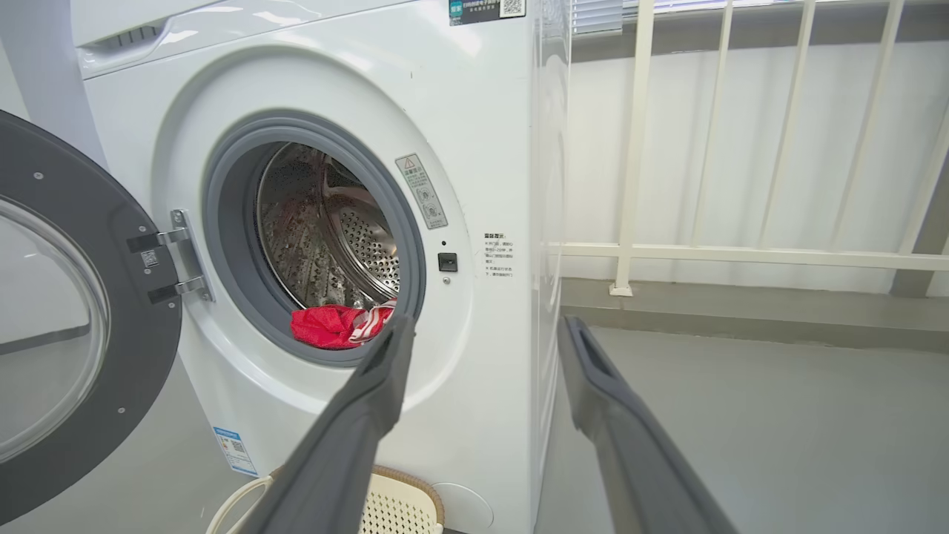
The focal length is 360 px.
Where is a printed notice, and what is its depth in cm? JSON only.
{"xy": [499, 245], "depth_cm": 37.7}
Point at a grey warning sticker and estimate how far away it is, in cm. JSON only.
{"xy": [410, 164], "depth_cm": 39.1}
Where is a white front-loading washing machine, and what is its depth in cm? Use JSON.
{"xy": [331, 130], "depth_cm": 40.2}
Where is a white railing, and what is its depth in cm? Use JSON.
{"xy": [624, 251], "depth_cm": 126.2}
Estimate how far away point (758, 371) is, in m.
0.968
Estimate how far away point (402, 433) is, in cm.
52.4
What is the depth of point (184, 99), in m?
0.432
